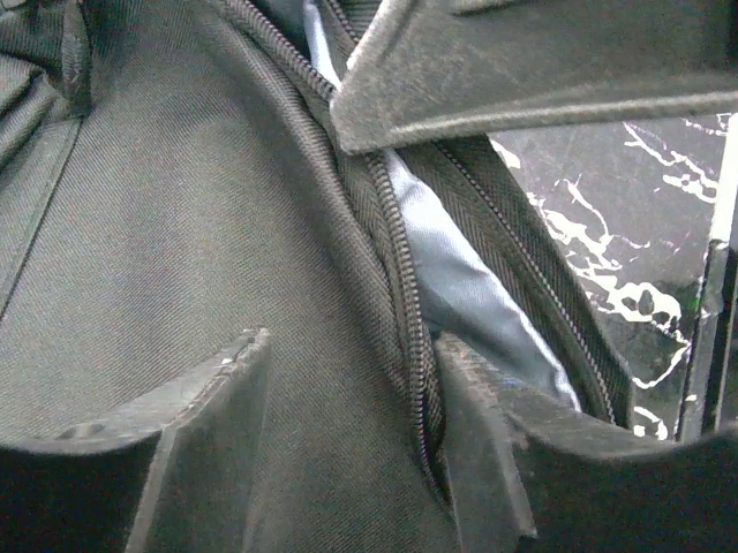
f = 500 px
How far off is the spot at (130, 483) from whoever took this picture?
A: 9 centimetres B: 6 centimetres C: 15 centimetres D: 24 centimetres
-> B
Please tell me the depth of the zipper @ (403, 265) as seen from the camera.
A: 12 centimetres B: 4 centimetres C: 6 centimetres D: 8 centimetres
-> A
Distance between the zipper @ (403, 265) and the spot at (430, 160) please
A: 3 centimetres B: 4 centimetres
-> A
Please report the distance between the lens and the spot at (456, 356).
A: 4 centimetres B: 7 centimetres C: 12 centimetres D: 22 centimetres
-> C
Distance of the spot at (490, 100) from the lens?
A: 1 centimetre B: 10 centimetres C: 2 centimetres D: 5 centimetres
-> B
